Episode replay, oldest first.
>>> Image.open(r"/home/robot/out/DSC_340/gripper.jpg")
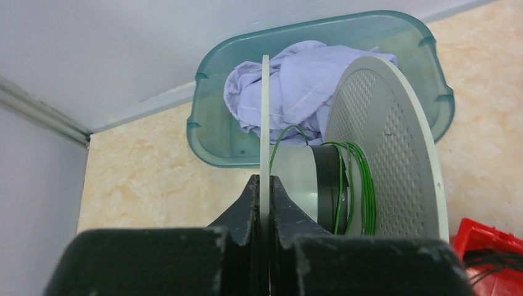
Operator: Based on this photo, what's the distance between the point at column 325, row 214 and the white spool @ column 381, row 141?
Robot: approx. 2.0 inches
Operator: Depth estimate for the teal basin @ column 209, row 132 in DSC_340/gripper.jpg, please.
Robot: approx. 17.2 inches
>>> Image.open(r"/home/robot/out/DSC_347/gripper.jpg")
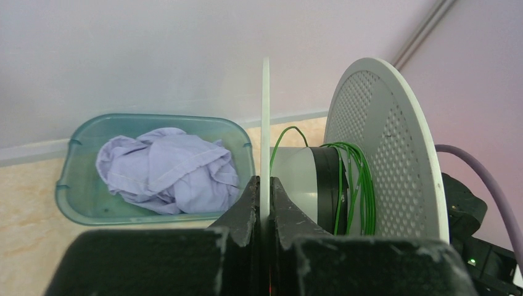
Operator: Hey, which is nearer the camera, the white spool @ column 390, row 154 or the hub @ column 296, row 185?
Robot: the white spool
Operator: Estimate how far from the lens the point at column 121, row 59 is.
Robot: approx. 19.4 inches
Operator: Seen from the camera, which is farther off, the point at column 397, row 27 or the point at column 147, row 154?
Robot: the point at column 397, row 27
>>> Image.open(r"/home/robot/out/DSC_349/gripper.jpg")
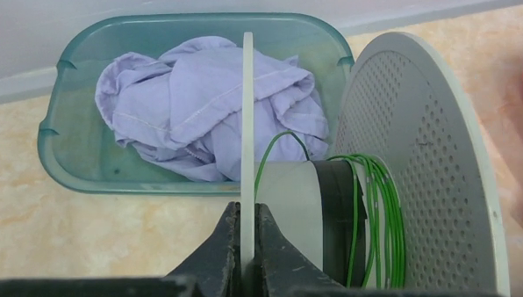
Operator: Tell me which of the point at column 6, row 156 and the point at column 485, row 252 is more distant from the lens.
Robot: the point at column 6, row 156
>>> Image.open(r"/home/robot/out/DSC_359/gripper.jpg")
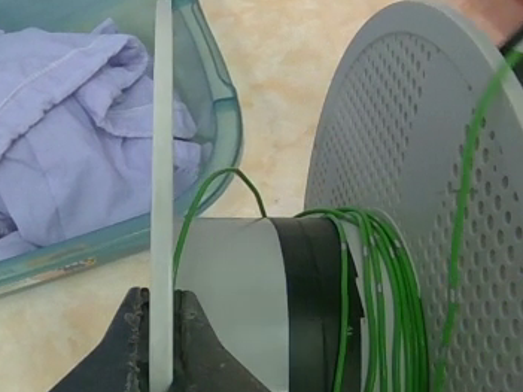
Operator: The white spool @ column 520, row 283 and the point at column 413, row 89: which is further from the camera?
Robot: the point at column 413, row 89
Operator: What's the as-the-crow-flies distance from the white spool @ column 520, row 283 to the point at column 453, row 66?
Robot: approx. 2.0 inches
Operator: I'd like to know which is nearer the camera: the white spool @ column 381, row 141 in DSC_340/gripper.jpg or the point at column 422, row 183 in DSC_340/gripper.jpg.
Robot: the point at column 422, row 183 in DSC_340/gripper.jpg
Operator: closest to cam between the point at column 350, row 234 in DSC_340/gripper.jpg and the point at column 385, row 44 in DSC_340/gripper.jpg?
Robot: the point at column 350, row 234 in DSC_340/gripper.jpg
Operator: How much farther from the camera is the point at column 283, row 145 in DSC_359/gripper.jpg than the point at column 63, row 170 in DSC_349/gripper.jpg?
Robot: 3.8 inches
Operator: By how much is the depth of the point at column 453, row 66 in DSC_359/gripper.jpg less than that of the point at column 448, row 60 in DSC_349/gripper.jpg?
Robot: 16.9 inches
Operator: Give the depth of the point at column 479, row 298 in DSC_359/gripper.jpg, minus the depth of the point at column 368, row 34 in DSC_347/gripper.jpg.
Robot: -21.7 inches
